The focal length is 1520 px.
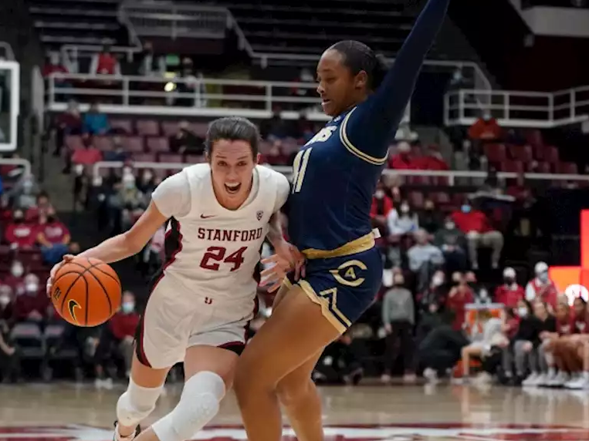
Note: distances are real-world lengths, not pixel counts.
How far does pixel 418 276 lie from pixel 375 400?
6.58 metres

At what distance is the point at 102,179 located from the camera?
77.0 feet

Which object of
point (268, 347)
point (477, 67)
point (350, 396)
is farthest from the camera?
point (477, 67)

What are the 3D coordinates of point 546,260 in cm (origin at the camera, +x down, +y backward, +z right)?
(63, -2415, 401)

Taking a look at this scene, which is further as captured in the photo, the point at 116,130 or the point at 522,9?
the point at 522,9

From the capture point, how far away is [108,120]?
26.6m

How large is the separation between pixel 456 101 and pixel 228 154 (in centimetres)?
2448

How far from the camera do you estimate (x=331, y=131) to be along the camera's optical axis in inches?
232

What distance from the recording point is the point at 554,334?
63.3 ft

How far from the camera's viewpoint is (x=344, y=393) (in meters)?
17.3

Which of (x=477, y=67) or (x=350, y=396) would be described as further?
(x=477, y=67)

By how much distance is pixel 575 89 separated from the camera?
3015 cm

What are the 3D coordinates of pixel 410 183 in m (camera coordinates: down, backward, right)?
(-0.64, -26.09, 1.99)

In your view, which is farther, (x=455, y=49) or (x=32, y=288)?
(x=455, y=49)

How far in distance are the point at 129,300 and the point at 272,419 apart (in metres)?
14.3

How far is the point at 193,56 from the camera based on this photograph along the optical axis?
30.6 meters

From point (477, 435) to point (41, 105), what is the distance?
666 inches

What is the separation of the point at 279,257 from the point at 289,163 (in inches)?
733

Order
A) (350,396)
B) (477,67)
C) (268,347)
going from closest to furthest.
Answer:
(268,347)
(350,396)
(477,67)

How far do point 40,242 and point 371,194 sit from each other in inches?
625

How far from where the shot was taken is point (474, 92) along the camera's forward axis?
96.9ft

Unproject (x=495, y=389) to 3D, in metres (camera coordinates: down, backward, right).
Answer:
(2.05, -18.37, 2.44)

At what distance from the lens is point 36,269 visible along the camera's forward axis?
2106cm
